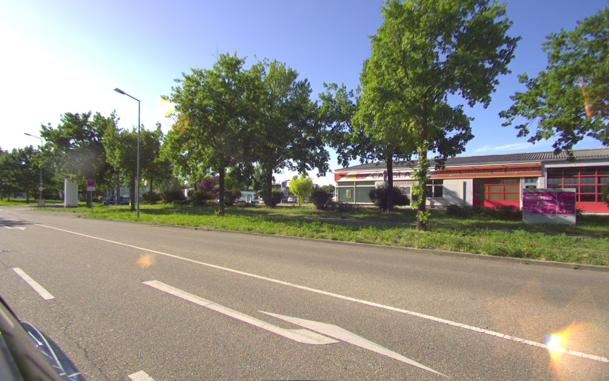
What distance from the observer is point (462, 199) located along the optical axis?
28.7 metres

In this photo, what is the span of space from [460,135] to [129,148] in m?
25.7

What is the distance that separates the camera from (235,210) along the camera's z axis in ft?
101

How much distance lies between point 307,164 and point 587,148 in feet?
84.8

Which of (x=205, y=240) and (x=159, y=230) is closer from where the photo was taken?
(x=205, y=240)

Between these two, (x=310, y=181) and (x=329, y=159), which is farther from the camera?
(x=310, y=181)

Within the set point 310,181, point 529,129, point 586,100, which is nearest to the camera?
point 586,100

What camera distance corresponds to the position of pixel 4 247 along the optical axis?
9.67 m

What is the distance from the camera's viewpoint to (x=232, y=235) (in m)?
14.4

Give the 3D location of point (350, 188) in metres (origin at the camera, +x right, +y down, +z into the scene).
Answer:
(5.87, -0.12, 36.52)

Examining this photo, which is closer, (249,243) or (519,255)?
(519,255)

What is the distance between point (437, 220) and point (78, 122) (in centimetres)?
3691

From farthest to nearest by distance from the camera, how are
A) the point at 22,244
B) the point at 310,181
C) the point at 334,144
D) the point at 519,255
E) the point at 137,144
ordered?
the point at 310,181, the point at 137,144, the point at 334,144, the point at 22,244, the point at 519,255

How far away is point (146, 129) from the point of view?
27.0 metres

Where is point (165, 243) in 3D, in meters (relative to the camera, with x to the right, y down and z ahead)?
(-4.74, 1.83, 11.13)

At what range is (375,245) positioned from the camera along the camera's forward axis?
10494mm

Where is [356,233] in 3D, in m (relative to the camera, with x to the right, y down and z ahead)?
(2.22, 1.66, 12.38)

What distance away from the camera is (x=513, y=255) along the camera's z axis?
8436 millimetres

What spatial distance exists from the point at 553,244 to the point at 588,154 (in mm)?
22076

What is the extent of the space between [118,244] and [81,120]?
29.2 m

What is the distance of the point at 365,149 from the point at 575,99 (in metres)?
9.91

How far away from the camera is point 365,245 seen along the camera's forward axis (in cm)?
1069

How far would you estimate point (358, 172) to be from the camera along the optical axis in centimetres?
3496
